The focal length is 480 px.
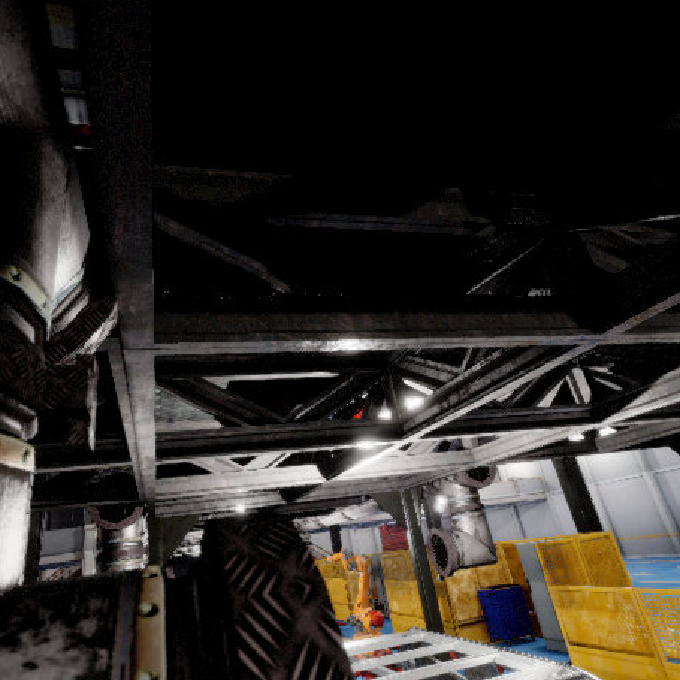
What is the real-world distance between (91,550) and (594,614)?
23.6 metres

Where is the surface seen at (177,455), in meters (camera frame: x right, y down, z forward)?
(-1.15, 0.80, 3.32)

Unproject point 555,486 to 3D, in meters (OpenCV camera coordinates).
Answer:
(14.17, 9.66, 34.35)

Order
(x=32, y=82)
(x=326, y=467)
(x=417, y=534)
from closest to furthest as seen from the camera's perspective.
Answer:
(x=32, y=82) < (x=326, y=467) < (x=417, y=534)

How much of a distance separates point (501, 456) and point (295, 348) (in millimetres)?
4795

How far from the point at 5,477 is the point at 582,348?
242cm

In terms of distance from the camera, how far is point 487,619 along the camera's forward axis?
44.1 feet

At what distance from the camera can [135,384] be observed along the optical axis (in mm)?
1868

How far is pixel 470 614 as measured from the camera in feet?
44.5

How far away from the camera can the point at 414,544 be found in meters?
7.72

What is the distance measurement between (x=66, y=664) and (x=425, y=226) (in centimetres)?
213

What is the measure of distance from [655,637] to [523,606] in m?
5.46

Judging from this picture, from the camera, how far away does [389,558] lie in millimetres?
17430

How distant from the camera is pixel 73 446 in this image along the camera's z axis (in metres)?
0.67

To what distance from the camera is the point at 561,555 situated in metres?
10.6

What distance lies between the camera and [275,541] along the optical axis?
0.54 m

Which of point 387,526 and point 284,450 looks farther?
point 387,526

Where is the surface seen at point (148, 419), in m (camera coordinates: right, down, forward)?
(-0.96, 0.39, 2.32)

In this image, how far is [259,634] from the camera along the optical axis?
426mm

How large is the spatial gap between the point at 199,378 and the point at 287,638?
3327 mm

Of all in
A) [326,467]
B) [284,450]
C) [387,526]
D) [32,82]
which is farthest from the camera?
[387,526]

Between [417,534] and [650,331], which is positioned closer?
[650,331]

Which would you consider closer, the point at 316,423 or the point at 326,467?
the point at 316,423
